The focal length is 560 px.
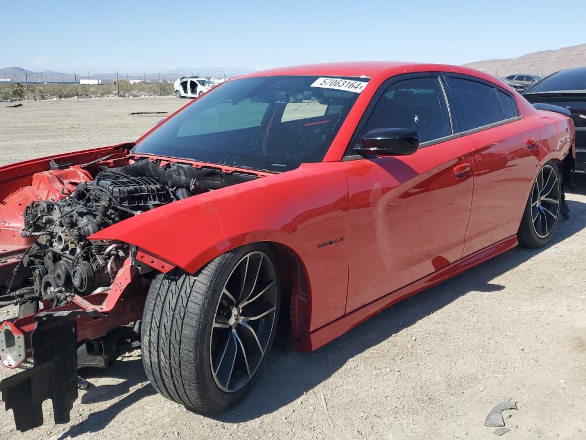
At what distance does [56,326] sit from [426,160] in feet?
7.66

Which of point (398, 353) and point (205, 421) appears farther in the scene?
point (398, 353)

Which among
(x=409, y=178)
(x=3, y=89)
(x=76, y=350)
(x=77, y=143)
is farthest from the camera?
(x=3, y=89)

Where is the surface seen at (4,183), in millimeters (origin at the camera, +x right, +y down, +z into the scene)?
(-2022, -256, 3875)

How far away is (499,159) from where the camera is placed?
165 inches

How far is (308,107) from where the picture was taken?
3705 mm

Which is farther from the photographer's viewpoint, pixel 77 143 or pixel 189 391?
pixel 77 143

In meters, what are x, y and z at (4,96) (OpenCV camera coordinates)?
(-22.96, -9.84, 44.00)

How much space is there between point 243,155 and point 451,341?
67.2 inches

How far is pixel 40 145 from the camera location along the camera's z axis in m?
12.3

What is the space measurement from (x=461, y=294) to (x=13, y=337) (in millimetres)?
3110

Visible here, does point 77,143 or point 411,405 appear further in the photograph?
point 77,143

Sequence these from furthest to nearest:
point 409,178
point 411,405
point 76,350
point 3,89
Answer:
point 3,89
point 409,178
point 411,405
point 76,350

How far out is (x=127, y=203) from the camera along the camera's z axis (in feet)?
10.0

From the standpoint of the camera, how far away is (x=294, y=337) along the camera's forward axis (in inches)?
119

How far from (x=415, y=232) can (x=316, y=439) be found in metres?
1.46

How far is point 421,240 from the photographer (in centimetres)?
357

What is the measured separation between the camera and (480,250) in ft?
14.2

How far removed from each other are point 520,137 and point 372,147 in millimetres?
2013

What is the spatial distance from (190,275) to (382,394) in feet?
4.00

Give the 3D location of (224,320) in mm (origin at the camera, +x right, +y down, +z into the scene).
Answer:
(-322, 474, 2644)

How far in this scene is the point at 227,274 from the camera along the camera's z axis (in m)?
2.49

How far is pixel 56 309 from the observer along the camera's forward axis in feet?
8.05
